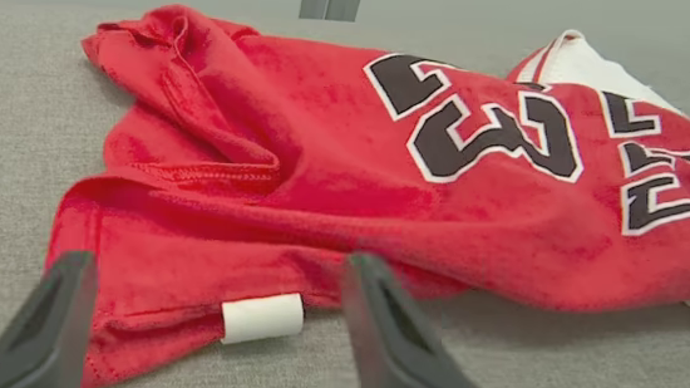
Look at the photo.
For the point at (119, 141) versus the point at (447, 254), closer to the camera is the point at (447, 254).
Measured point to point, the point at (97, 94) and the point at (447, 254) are 201 mm apart.
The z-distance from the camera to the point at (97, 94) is 307 mm.
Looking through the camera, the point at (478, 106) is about 272 mm away.
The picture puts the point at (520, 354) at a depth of 235 mm.
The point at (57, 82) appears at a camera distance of 311 mm.
